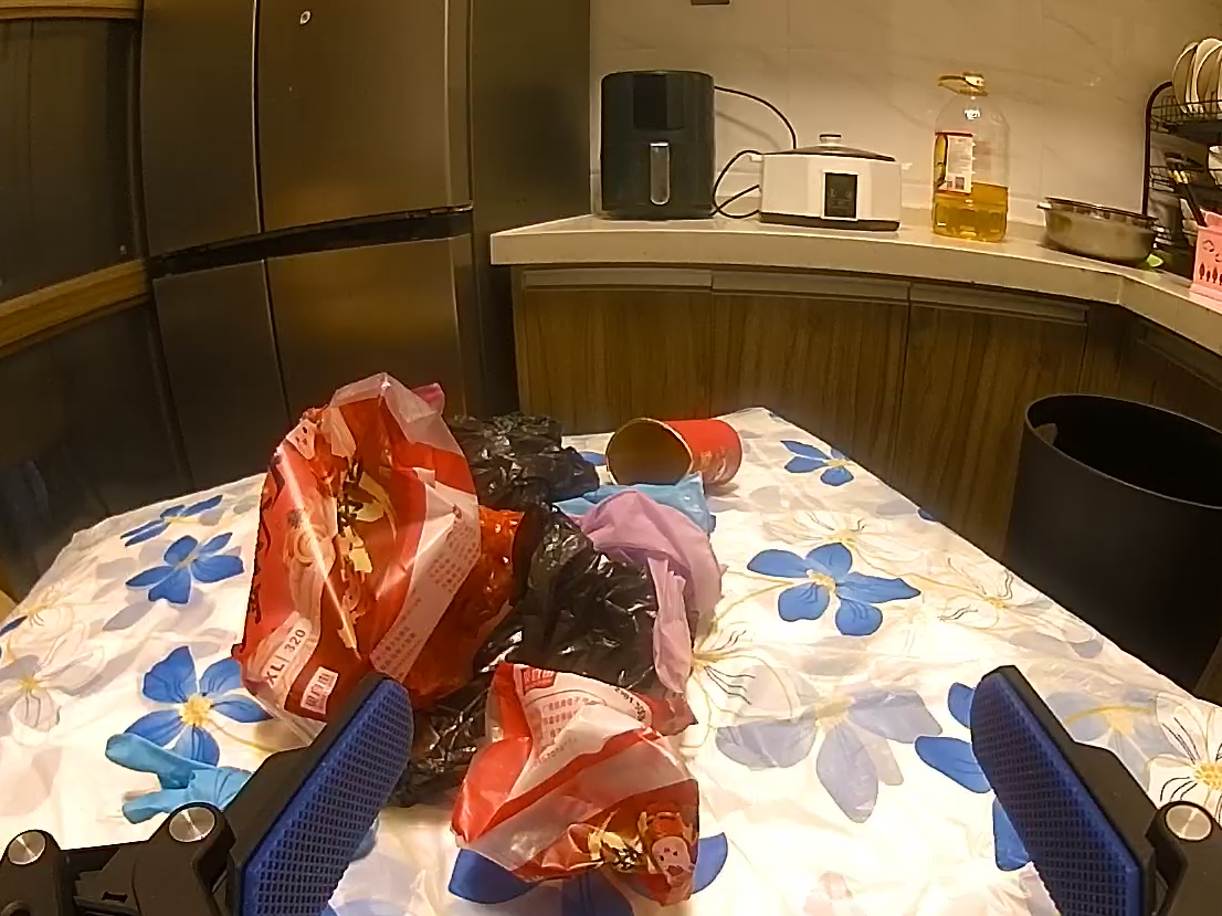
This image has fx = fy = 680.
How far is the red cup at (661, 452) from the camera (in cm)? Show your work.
Physical span ~ 10.2 cm
Opposite edges: (605, 452), (740, 454)
Span in the image = sqrt((740 - 605)**2 + (454 - 452)**2) = 135 px
Depth = focal length * physical span / span in the image = 680 * 10.2 / 135 = 51.4 cm
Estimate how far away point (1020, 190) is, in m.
1.31
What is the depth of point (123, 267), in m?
0.92
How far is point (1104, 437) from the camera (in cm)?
53.7
